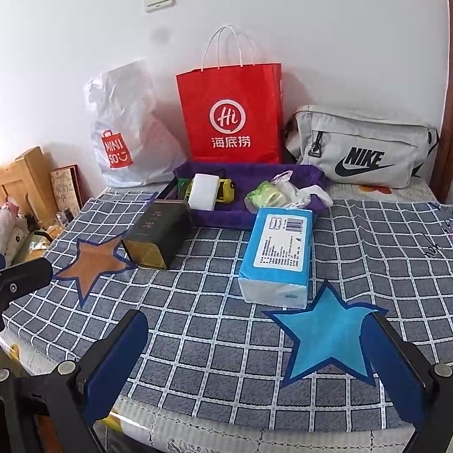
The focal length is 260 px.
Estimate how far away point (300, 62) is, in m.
0.561
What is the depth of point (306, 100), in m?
0.626
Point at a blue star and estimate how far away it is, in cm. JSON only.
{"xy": [324, 332], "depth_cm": 31.8}
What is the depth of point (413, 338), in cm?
29.2
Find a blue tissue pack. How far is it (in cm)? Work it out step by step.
Pixel: (276, 260)
Endpoints: (245, 253), (310, 260)
Span in the image = √((310 − 245)² + (260 − 253)²) = 65 px
Physical span ≈ 9.0 cm
Depth = focal length × physical span ÷ span in the image = 260 × 9.0 ÷ 65 = 36.0 cm
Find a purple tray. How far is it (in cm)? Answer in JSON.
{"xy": [231, 216], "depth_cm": 47.2}
